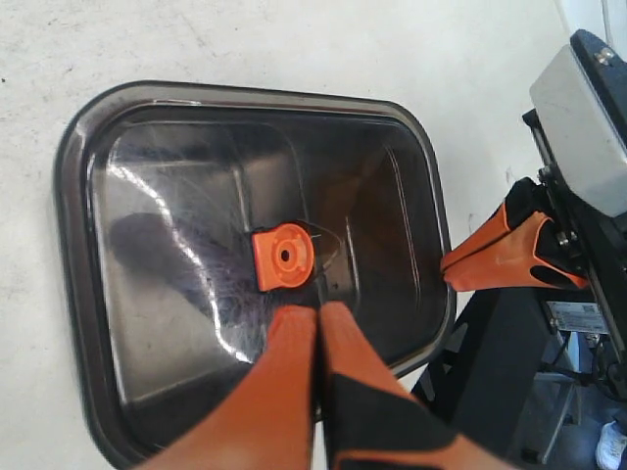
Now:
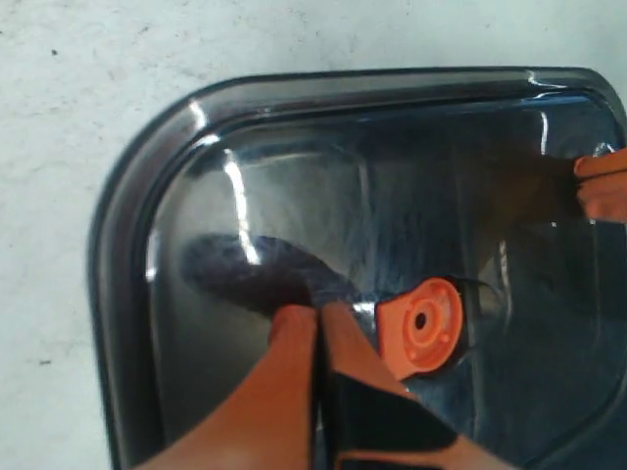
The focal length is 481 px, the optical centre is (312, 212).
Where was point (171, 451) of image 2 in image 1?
on the gripper
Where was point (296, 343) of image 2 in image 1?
on the gripper
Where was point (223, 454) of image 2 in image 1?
on the gripper
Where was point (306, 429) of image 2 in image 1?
on the gripper
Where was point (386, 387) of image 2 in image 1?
on the gripper
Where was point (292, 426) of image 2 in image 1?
on the gripper
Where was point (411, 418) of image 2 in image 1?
on the gripper
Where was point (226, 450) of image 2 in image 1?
on the gripper
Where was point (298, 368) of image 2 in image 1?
on the gripper
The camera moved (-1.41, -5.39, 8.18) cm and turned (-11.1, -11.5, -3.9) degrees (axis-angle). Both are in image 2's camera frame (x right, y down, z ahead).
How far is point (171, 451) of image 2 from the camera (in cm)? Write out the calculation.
Same point in image 1: it moves with the camera, so can't triangulate
Depth ~ 6.2 cm
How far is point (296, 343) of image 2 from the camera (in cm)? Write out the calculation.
Same point in image 1: it moves with the camera, so can't triangulate
Depth ~ 9.4 cm
